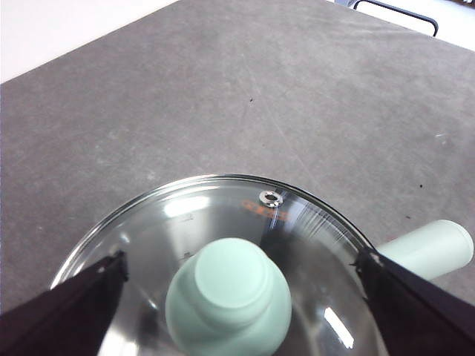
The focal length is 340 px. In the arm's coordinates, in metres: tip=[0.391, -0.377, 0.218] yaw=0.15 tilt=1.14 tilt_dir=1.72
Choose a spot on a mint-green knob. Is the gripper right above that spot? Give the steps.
Mint-green knob: at (228, 305)
Where the gripper would land: (245, 259)
Gap right in the image ~ -0.006 m
Gap up in the image ~ -0.018 m
Image right, in the arm's axes = (cos(yaw), sin(yaw)) = (cos(0.15), sin(0.15)) = (0.989, 0.149)
Image up, in the arm's axes = (-sin(yaw), cos(yaw)) = (-0.149, 0.989)
Move = gap right * image right + gap up * image up = -0.006 * (0.989, 0.149) + (-0.018) * (-0.149, 0.989) = (-0.003, -0.019) m
Goal = tip + move = (0.391, -0.377) + (-0.003, -0.019) = (0.388, -0.396) m
Distance to move = sqrt((-0.003)**2 + (-0.019)**2) = 0.019 m
Lined up (within 0.02 m)? 0.019 < 0.02, so yes
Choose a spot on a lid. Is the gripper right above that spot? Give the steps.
Lid: at (165, 225)
Where the gripper would land: (245, 259)
Gap right in the image ~ -0.038 m
Gap up in the image ~ 0.032 m
Image right, in the arm's axes = (cos(yaw), sin(yaw)) = (cos(0.15), sin(0.15)) = (0.989, 0.149)
Image up, in the arm's axes = (-sin(yaw), cos(yaw)) = (-0.149, 0.989)
Move = gap right * image right + gap up * image up = -0.038 * (0.989, 0.149) + 0.032 * (-0.149, 0.989) = (-0.042, 0.026) m
Goal = tip + move = (0.391, -0.377) + (-0.042, 0.026) = (0.349, -0.351) m
Distance to move = sqrt((-0.042)**2 + 0.026**2) = 0.049 m
Lined up (within 0.02 m)? 0.049 >= 0.02, so no
